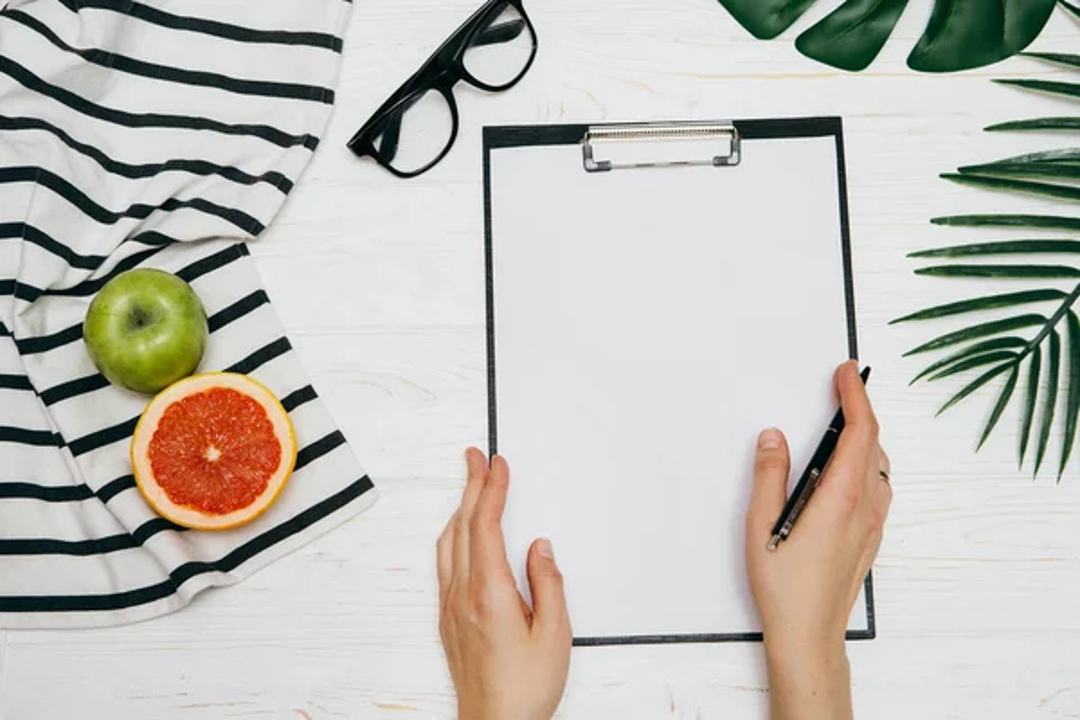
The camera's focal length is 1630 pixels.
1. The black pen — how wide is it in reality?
11 mm
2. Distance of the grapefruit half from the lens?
969 mm
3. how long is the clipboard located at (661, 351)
322 mm
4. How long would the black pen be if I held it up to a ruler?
122 mm
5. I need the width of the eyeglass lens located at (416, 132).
55 mm
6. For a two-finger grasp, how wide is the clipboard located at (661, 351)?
228 mm
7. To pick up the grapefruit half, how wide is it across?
97 mm
